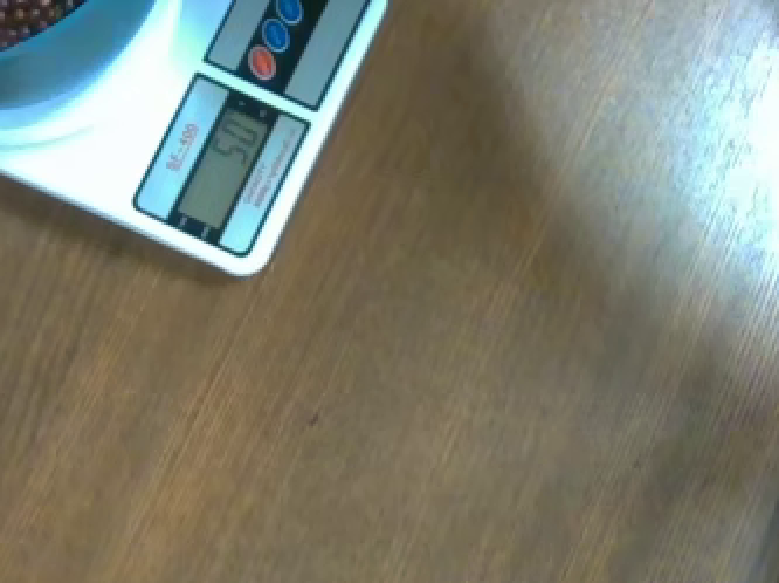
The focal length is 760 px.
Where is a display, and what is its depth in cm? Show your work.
Pixel: (237, 141)
Edge pixels: (197, 219), (250, 115)
Apparent span = sqrt((250 - 197)^2 + (219 - 115)^2) = 117 px
Real span ≈ 5.2 cm
Depth = focal length * real span / apparent span = 760 * 5.2 / 117 = 33.8 cm
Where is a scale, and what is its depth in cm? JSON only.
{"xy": [178, 146], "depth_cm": 33.1}
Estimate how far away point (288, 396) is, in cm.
33.1
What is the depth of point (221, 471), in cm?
32.8
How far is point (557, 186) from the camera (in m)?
0.337
